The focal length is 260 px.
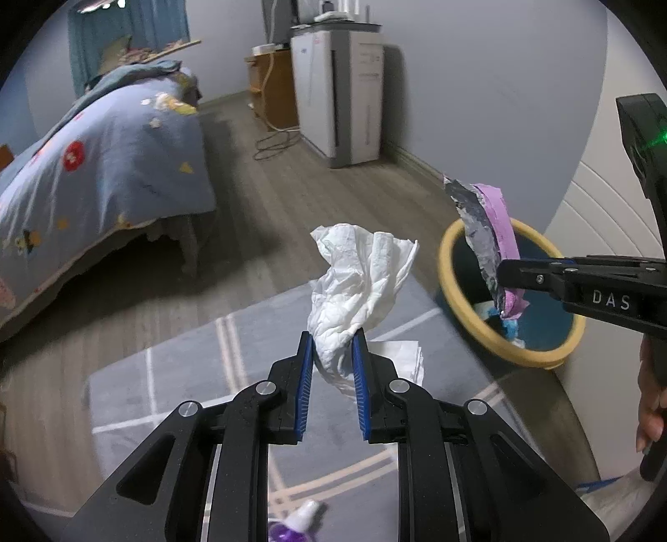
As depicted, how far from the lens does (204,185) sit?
0.531 metres

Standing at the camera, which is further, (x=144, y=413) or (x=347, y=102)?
(x=347, y=102)

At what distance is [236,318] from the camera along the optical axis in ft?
0.990

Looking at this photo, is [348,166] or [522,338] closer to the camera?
[522,338]

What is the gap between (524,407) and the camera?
39.1 cm

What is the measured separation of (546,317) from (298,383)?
1.521 ft

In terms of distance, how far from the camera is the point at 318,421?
0.228 meters

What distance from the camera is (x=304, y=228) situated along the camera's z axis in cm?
74.8

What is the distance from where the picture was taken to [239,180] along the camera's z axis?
3.149 feet

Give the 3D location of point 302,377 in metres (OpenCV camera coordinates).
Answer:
(-0.011, 0.036, 0.085)

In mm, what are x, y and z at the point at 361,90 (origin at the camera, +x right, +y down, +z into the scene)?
(99, -673, 754)

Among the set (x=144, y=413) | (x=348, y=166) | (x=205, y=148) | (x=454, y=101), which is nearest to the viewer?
(x=144, y=413)

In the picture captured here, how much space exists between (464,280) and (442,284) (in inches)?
7.50

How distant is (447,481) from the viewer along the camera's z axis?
0.039m

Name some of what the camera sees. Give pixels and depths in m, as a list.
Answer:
- yellow-rimmed blue trash bin (462, 317): 0.260 m
- white appliance (338, 103): 0.768 m
- crumpled white tissue (360, 274): 0.124 m
- wrapper (489, 234): 0.154 m
- folded white tissue (399, 354): 0.128 m

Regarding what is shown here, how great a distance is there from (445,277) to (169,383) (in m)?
0.362

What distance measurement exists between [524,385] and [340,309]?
57.3 cm

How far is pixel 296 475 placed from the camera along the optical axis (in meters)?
0.192
